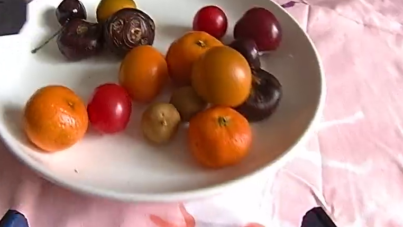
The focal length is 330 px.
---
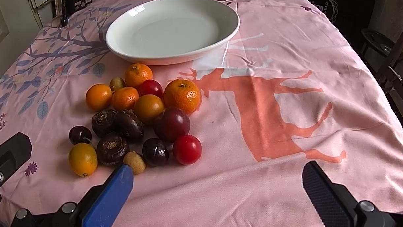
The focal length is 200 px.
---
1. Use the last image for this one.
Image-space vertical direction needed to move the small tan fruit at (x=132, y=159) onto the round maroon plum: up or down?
up
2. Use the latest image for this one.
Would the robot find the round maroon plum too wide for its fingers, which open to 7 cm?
no
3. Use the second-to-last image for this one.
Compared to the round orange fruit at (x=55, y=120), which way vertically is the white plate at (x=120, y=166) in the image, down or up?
down
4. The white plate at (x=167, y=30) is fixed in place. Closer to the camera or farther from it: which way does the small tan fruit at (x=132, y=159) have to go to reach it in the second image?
farther
